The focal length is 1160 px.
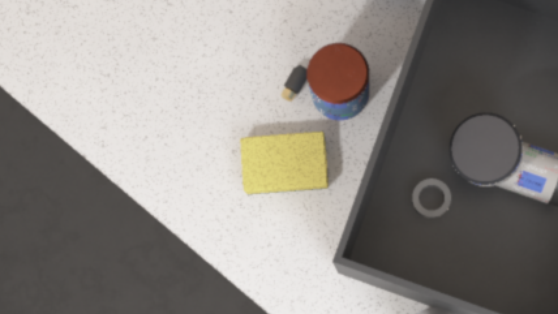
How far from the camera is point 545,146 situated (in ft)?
4.680

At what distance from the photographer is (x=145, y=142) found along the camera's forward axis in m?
1.470

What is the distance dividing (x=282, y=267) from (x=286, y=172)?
0.392 ft

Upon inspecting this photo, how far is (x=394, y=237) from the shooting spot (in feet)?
4.671

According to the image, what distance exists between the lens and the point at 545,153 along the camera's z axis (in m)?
1.375

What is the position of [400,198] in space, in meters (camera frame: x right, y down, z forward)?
(0.151, 0.052, 1.431)

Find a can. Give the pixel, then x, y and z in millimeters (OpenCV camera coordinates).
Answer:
[339, 81], at (71, -88, 1351)

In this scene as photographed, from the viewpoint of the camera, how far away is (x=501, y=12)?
57.39 inches

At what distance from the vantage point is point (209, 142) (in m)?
1.464

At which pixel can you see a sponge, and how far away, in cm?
[284,163], 141.9 cm

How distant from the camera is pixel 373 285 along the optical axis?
141.2cm

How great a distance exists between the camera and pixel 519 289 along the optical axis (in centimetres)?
140.2

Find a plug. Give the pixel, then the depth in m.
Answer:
[293,84], 1.444 m

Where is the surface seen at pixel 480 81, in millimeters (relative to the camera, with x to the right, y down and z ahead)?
(253, -95, 1446)
